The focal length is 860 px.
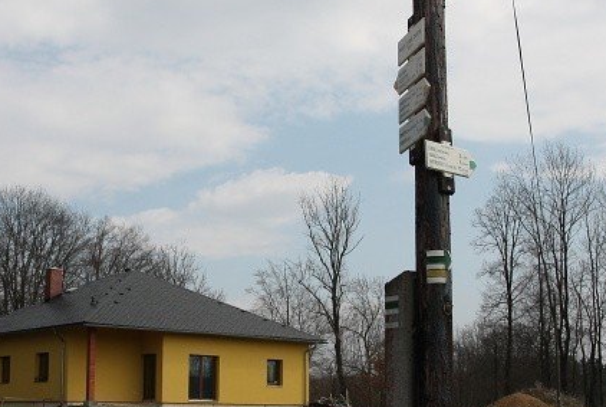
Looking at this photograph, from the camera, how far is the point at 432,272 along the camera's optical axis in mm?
5158

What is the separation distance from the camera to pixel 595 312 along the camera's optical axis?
47676mm

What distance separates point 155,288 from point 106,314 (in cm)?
431

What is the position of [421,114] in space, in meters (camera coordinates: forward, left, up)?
(5.37, -0.71, 0.53)

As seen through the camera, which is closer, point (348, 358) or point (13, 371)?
point (13, 371)

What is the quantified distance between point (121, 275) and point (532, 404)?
667 inches

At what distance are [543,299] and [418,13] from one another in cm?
4326

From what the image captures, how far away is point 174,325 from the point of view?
28.3 m

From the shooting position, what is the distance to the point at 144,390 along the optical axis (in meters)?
28.5

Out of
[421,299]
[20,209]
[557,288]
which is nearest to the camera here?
[421,299]

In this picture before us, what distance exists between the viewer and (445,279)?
5.16 meters

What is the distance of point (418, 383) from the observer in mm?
5114

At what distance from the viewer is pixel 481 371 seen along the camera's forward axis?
5374 cm

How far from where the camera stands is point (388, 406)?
17.4ft

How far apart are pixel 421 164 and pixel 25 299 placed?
172 ft

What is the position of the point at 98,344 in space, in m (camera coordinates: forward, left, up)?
(27.49, 6.70, -4.59)

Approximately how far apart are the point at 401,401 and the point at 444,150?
153cm

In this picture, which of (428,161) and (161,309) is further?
(161,309)

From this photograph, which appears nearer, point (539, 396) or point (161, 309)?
point (161, 309)

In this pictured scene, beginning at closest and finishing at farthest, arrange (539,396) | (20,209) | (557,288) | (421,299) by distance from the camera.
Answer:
(421,299) < (539,396) < (557,288) < (20,209)

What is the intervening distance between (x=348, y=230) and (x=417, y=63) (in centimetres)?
4403

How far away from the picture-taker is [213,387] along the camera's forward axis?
1154 inches

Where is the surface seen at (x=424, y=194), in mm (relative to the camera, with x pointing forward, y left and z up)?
(5290, -729, 42)
